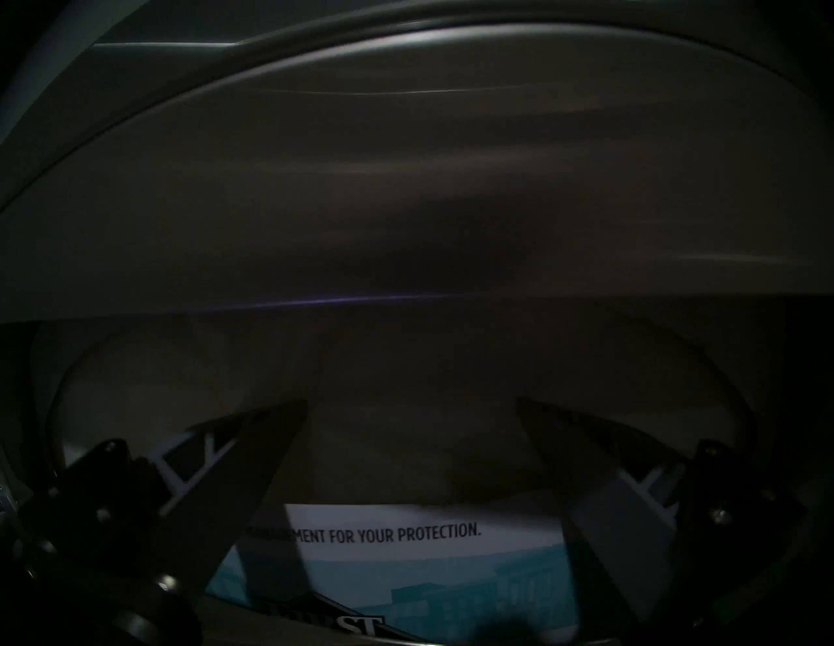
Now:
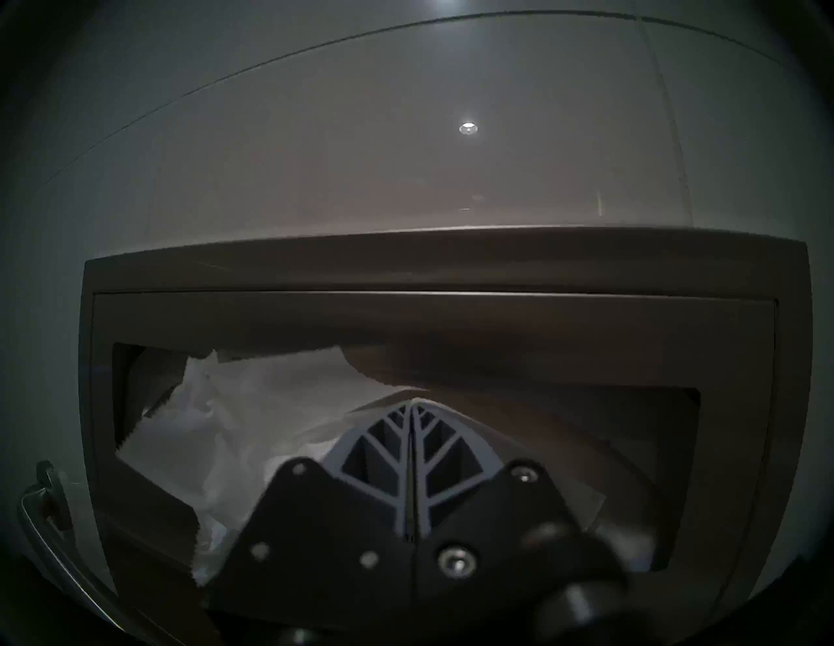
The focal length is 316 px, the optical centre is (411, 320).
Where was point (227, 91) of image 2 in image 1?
out of view
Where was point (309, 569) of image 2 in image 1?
on the gripper
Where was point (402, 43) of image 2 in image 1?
out of view
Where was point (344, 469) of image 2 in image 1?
on the gripper
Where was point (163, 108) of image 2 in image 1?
out of view
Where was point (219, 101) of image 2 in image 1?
out of view
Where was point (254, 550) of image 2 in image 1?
on the gripper
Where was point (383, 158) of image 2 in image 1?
out of view
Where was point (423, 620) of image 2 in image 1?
on the gripper
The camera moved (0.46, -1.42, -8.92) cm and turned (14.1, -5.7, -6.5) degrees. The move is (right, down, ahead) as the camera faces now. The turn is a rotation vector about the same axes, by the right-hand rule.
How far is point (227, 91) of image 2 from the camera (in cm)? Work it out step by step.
Match in image 1: out of view, so can't triangulate
Depth: about 17.7 cm
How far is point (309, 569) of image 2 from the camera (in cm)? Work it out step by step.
Match in image 1: it moves with the camera, so can't triangulate
Depth: about 4.8 cm
